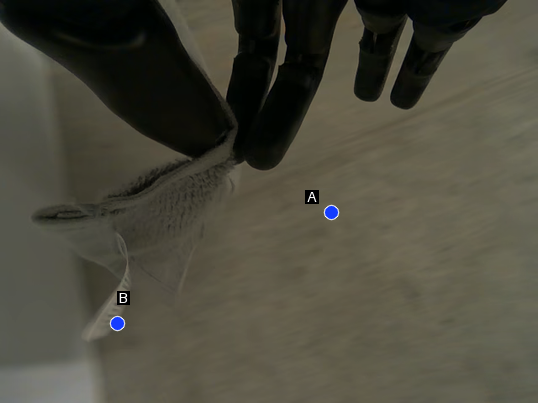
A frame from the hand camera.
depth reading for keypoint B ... 608 millimeters
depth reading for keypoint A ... 633 millimeters
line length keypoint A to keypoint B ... 450 millimeters
